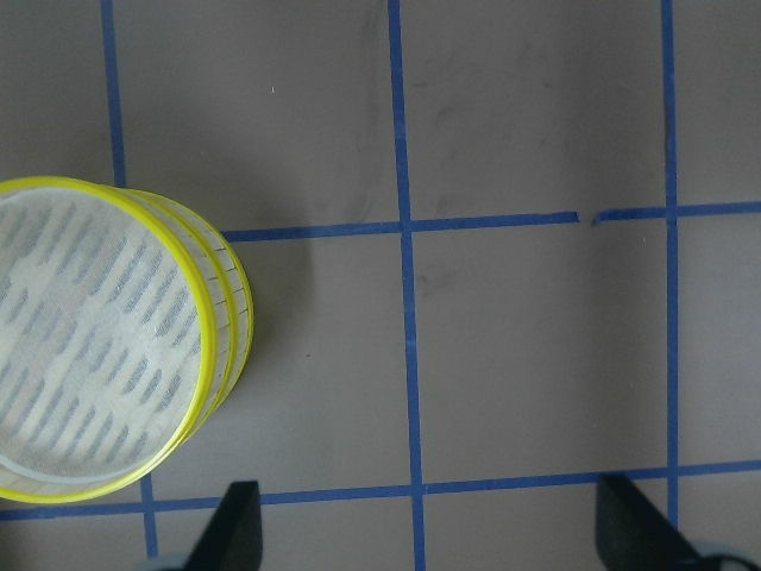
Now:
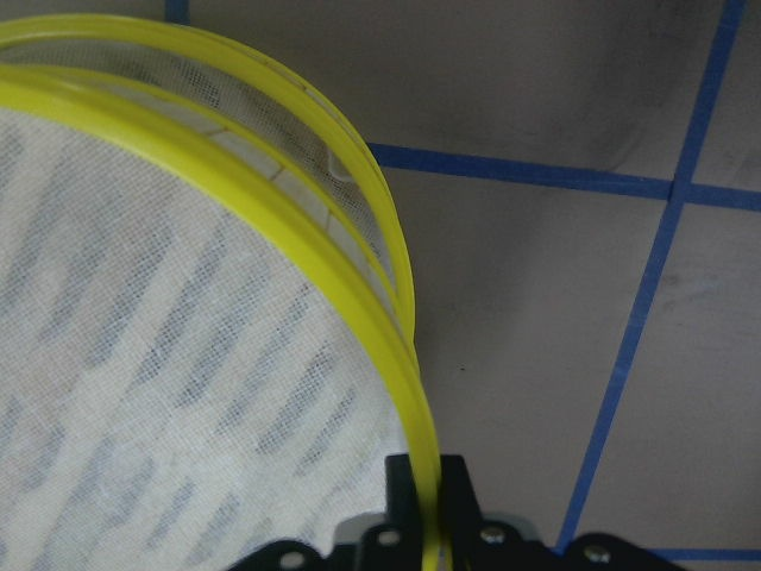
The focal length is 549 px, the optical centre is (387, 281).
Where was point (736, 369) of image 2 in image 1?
[490, 331]
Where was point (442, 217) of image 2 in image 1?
[273, 263]
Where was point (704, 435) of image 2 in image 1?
[488, 382]
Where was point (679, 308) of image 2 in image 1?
[434, 296]
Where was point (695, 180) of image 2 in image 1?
[412, 218]
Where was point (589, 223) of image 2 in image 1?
[358, 253]
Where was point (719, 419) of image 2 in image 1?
[494, 369]
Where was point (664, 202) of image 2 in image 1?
[399, 234]
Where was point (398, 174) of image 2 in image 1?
[241, 245]
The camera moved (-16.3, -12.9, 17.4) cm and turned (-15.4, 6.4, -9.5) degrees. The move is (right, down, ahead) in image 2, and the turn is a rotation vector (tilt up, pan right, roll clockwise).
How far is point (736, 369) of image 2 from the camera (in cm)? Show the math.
Same point in image 1: (490, 331)
Lens distortion: small
With the camera's turn undone = (490, 331) rotated by (15.4, -6.4, 9.5) degrees = (431, 194)
Parallax in x = 431 - 736 = -305 px
Pixels from centre = 431 - 387 = 44 px
Depth = (focal length · move right - pixels from centre · move ahead) / parallax = (549 · (-16.3) - 44 · 17.4) / (-305) = (-8948.7 - 765.6) / (-305) = -9714.3 / (-305) = 31.9 cm
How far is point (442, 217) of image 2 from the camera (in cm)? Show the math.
Same point in image 1: (273, 263)
Lens distortion: small
With the camera's turn undone = (273, 263) rotated by (15.4, -6.4, 9.5) degrees = (217, 82)
Parallax in x = 217 - 442 = -225 px
Pixels from centre = 217 - 387 = -170 px
Depth = (focal length · move right - pixels from centre · move ahead) / parallax = (549 · (-16.3) - (-170) · 17.4) / (-225) = (-8948.7 - (-2958)) / (-225) = -5990.7 / (-225) = 26.6 cm
